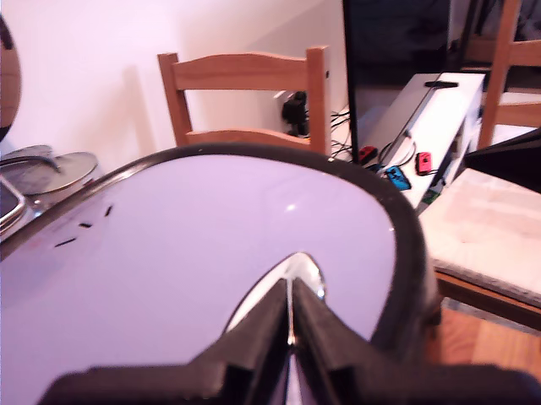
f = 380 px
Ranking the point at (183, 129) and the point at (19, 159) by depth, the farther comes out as the point at (183, 129).
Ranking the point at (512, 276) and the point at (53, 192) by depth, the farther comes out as the point at (512, 276).
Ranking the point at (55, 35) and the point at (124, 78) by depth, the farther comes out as the point at (124, 78).
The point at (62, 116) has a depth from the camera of 65.3 cm.
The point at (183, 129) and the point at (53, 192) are 33.3 cm apart.
